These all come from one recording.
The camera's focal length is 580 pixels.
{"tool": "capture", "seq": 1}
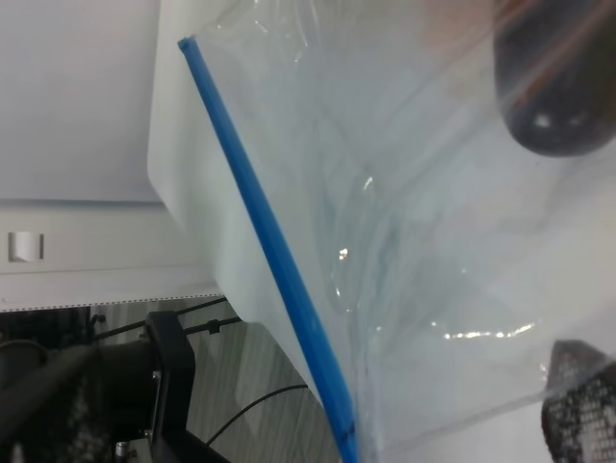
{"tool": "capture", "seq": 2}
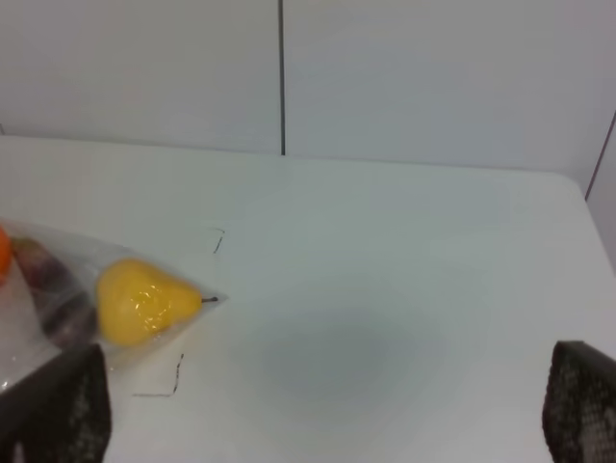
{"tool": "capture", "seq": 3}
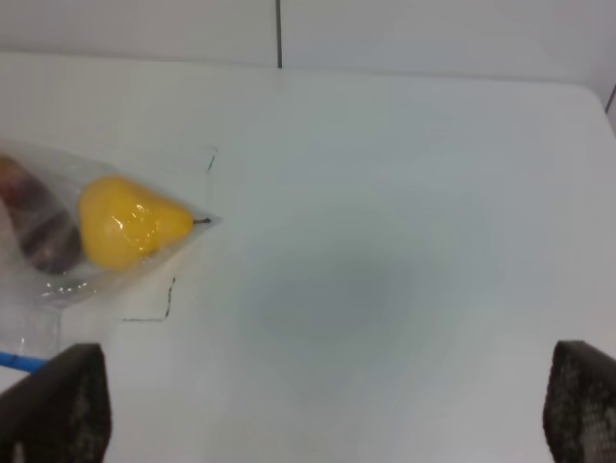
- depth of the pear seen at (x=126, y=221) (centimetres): 47.3
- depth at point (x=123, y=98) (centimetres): 67.8
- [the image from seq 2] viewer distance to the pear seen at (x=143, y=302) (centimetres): 51.3
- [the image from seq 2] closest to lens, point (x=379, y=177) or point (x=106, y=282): point (x=106, y=282)
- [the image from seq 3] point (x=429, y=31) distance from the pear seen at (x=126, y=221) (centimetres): 40.7
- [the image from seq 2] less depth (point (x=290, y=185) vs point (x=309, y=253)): point (x=309, y=253)
